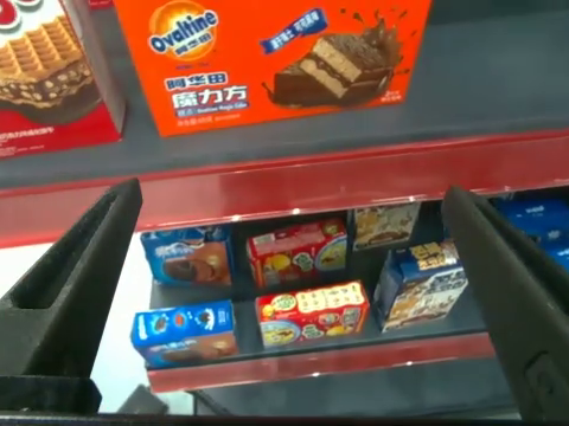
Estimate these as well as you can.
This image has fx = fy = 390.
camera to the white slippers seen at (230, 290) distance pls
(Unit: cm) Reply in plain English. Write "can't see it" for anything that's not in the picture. can't see it
